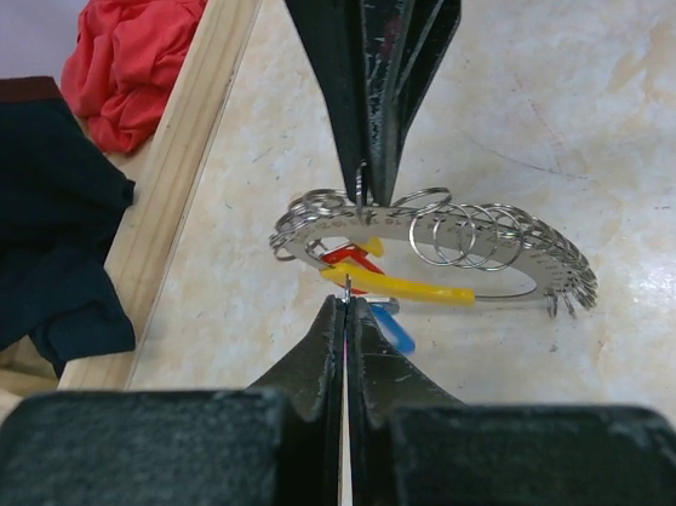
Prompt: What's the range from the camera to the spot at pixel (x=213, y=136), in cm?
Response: 48.9 centimetres.

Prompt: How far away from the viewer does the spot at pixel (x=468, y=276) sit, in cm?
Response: 27.6 centimetres.

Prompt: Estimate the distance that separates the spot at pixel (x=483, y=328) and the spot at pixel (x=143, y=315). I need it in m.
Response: 0.302 metres.

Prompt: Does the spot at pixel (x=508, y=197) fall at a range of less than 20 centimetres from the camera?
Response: No.

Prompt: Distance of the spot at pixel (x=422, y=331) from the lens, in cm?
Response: 28.1 centimetres.

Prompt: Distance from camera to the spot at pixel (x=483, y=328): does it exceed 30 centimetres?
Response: No.

